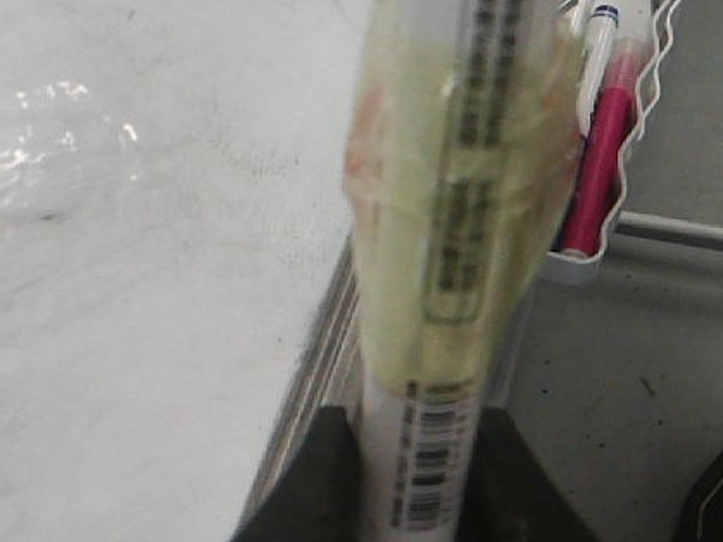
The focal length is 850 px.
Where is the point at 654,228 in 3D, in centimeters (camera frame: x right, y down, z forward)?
(39.3, -5.6, 111.9)

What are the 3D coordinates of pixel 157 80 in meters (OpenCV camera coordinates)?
(-0.047, -0.044, 0.198)

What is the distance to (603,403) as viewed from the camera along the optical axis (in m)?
1.068

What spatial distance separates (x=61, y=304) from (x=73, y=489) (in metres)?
0.037

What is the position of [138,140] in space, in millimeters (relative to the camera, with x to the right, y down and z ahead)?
(-50, -29, 193)

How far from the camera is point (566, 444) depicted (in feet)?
3.462

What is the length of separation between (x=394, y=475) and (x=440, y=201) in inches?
1.46

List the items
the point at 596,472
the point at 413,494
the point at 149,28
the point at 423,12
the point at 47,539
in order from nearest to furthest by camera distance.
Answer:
the point at 423,12 → the point at 413,494 → the point at 47,539 → the point at 149,28 → the point at 596,472

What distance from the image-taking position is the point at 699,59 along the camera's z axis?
1268 millimetres

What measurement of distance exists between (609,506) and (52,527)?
0.933 meters

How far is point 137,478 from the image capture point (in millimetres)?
184

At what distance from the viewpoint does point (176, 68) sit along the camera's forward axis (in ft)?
0.658

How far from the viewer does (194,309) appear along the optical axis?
0.639 feet

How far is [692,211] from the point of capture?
3.832 feet

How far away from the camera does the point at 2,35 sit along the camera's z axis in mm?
181

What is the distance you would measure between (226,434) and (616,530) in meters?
0.901

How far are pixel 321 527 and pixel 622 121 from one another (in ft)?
1.179

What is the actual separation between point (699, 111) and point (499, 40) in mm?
1278

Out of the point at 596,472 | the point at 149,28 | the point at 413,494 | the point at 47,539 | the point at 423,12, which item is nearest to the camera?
the point at 423,12

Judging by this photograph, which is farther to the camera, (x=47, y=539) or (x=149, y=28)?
(x=149, y=28)

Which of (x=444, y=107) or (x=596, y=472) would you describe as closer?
(x=444, y=107)

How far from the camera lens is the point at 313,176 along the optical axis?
0.217 metres

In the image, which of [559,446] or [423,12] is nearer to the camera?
[423,12]
